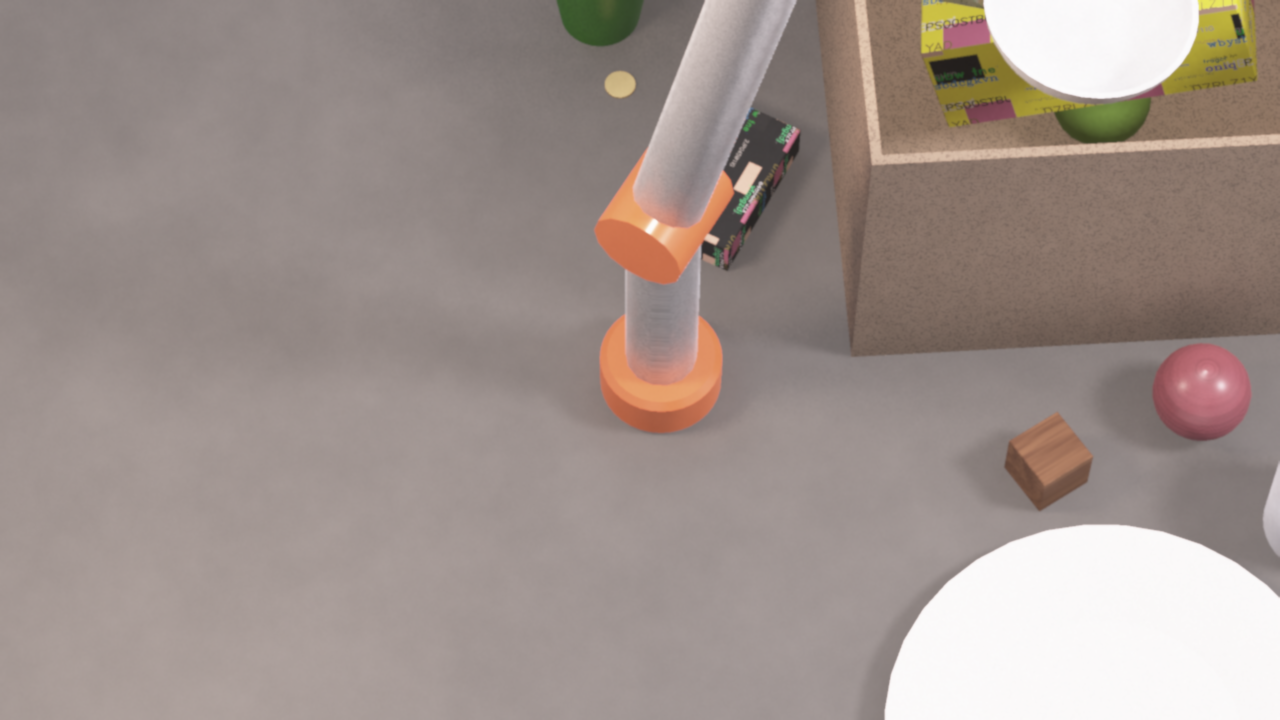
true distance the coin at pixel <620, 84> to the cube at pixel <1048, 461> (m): 0.37
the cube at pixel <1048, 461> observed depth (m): 2.34
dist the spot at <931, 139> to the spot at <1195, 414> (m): 0.26
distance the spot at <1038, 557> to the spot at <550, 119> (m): 0.41
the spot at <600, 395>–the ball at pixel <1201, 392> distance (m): 0.35
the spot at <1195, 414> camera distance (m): 2.34
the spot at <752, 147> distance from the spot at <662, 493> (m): 0.23
